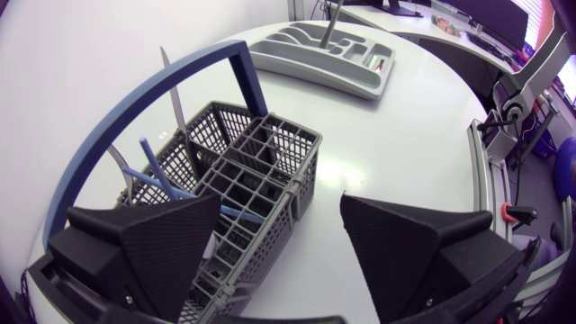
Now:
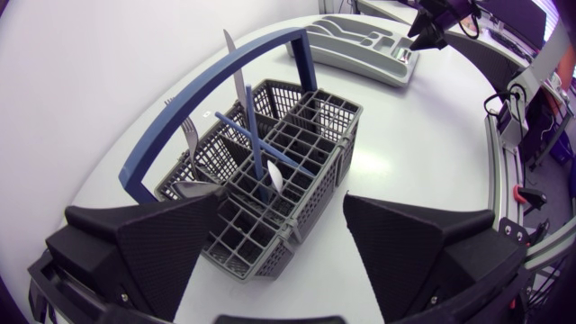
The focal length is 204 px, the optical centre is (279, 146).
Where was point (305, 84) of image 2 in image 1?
[253, 108]
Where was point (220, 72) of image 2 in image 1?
[118, 119]
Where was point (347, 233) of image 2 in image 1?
[311, 273]
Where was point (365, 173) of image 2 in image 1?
[331, 203]
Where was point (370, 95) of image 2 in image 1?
[338, 110]
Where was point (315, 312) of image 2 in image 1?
out of view
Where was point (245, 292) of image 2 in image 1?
out of view
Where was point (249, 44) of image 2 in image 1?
[162, 72]
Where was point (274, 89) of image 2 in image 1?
[222, 113]
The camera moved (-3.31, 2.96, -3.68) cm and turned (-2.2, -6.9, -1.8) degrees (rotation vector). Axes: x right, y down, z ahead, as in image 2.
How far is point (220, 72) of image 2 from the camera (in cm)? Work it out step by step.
Match in image 1: (118, 119)
Lens distortion: too large to triangulate
Depth: about 12.5 cm
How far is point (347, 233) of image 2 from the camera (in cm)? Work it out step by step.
Match in image 1: (311, 273)
Lens distortion: too large to triangulate
Depth: about 24.6 cm
